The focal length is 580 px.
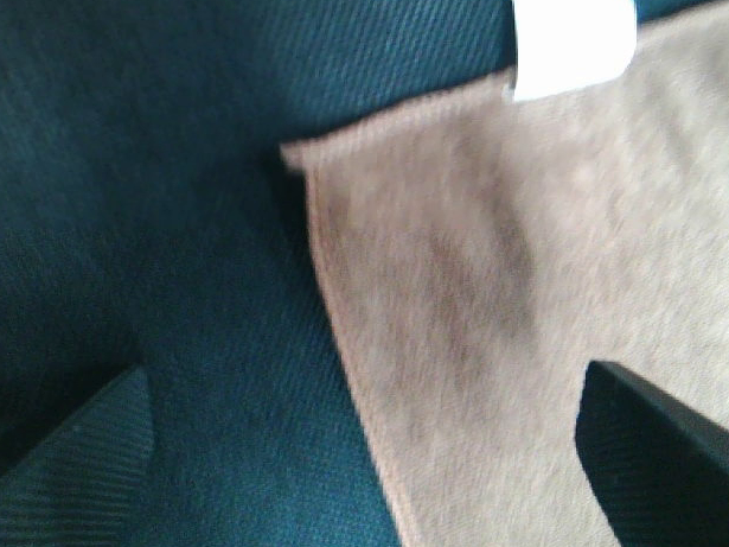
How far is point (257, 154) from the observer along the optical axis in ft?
0.42

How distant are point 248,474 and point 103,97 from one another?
8.8 cm

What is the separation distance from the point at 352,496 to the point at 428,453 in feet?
0.07

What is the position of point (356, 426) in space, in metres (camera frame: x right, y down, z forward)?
(-0.002, 0.037, 0.145)

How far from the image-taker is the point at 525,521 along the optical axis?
0.17 meters

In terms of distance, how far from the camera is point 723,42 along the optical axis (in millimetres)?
159

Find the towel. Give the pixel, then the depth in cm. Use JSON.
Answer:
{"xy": [462, 278], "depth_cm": 14.7}

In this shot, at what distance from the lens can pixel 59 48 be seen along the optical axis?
0.368ft

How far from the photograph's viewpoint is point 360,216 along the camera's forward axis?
0.14 m

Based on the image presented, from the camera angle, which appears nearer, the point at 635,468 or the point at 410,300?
the point at 635,468

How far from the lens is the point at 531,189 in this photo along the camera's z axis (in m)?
0.15

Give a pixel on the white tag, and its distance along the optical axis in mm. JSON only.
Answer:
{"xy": [571, 40], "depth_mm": 143}

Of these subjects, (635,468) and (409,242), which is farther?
(409,242)

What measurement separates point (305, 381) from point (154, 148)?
62 millimetres

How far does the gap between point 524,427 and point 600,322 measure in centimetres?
3.6

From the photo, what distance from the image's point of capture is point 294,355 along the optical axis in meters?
0.14

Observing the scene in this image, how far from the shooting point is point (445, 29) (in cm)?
13.5

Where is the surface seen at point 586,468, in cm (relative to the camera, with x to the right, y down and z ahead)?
(4.5, 3.9, 12.0)
